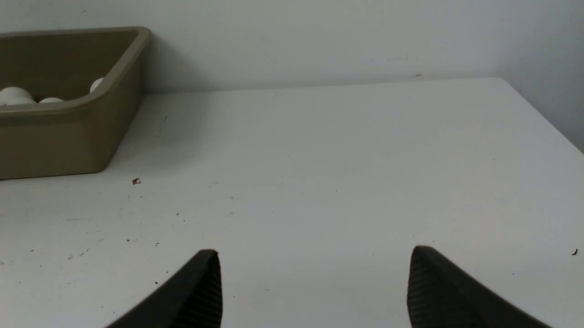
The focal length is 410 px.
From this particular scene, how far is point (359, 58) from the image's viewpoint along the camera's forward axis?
1.880 ft

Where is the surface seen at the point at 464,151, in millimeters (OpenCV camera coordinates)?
(174, -21, 441)

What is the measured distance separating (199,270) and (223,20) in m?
0.491

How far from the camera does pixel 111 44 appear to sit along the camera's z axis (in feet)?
1.710

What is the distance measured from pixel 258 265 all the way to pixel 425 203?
0.161 meters

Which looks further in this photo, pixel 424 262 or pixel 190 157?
pixel 190 157

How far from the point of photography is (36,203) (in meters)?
0.386

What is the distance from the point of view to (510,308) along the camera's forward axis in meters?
0.083

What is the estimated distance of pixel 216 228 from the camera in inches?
13.95

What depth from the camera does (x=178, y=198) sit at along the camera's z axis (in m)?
0.388

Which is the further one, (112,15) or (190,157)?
(112,15)

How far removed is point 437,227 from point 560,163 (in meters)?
0.172

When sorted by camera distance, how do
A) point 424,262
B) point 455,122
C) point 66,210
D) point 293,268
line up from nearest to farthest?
point 424,262, point 293,268, point 66,210, point 455,122

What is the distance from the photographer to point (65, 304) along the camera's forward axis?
29.5cm

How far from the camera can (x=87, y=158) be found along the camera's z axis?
40.7 centimetres

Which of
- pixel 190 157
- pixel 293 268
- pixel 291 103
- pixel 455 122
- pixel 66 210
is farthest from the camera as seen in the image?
pixel 291 103

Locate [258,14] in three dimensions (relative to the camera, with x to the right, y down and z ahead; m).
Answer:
(-0.055, -0.201, 0.531)

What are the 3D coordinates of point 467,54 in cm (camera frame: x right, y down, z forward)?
(23.1, -16.2, 57.7)

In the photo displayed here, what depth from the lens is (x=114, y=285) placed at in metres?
0.308

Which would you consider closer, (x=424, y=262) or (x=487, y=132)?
(x=424, y=262)

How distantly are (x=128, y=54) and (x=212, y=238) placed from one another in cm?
23.7

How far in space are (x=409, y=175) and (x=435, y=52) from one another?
0.247 metres

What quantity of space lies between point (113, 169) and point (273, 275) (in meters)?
0.225
